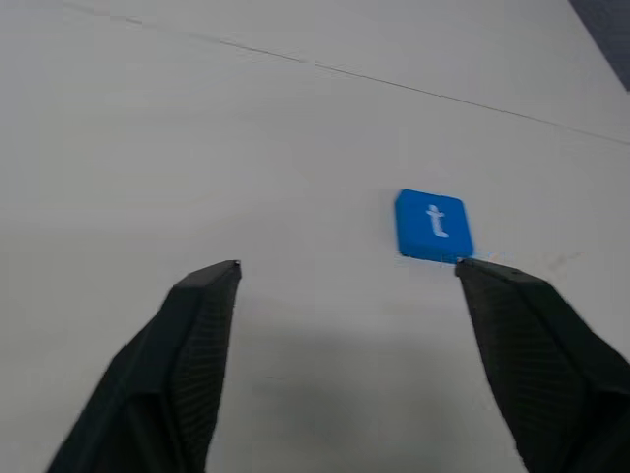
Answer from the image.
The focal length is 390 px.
Question: the depth at the blue block? Give it in millimeters. Leave out the unit.
Answer: 189

Question: Not the length, the width: how wide is the blue block? Give it in millimeters. Leave out the unit.
Answer: 37

